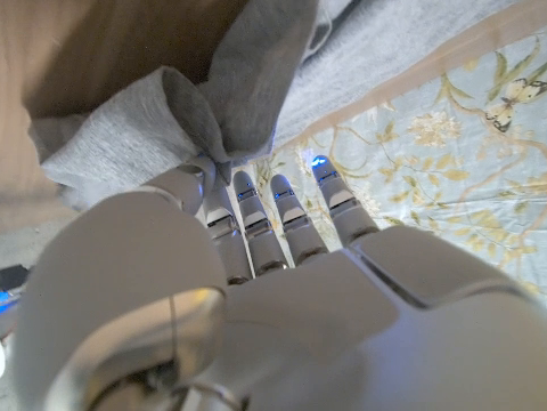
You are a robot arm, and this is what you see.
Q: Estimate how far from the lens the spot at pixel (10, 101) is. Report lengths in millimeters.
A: I'd say 139 millimeters.
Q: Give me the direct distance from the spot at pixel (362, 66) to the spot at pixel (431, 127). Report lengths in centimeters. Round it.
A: roughly 38 centimeters
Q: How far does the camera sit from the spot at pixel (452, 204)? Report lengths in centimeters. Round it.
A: It's about 59 centimeters away.
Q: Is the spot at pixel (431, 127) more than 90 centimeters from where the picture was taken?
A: No
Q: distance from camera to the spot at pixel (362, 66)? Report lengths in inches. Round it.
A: Roughly 12 inches from the viewpoint.
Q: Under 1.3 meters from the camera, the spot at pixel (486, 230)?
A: Yes
